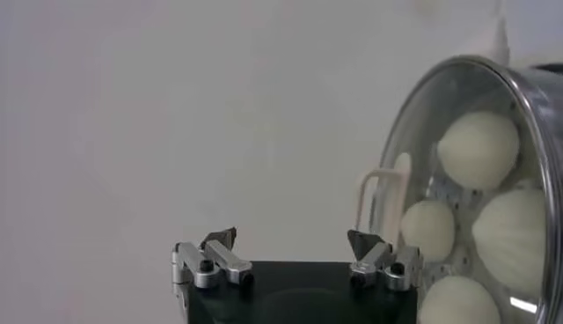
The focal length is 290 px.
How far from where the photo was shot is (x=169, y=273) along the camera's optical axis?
523 mm

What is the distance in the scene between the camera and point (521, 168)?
249 mm

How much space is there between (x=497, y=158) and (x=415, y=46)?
0.348 m

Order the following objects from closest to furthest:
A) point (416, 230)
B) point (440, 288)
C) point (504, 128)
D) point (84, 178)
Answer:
point (504, 128) → point (440, 288) → point (416, 230) → point (84, 178)

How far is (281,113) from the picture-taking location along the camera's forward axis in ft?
1.709

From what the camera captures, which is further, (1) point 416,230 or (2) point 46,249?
(2) point 46,249

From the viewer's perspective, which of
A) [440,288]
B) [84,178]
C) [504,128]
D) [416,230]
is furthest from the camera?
[84,178]

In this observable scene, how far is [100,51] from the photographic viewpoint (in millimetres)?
492

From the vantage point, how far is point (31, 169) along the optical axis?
1.611 feet

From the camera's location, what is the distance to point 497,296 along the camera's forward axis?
0.258 meters

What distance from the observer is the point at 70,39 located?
0.487 m

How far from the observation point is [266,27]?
1.675ft

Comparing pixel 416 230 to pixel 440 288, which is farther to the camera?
pixel 416 230

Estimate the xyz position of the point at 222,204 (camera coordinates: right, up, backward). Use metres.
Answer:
(-0.110, -0.075, -0.524)

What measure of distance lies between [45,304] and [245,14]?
62.1 cm

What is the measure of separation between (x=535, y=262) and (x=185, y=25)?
552 mm

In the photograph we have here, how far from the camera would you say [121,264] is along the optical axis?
518 mm

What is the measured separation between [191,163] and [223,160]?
2.28 inches

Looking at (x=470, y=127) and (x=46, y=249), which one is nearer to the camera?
(x=470, y=127)

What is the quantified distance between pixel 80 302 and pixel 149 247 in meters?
0.155

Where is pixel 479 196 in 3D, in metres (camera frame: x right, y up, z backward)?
(0.198, -0.034, -0.289)

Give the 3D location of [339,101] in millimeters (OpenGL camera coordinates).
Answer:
(104, 112, -526)

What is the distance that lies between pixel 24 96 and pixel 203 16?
0.332 metres
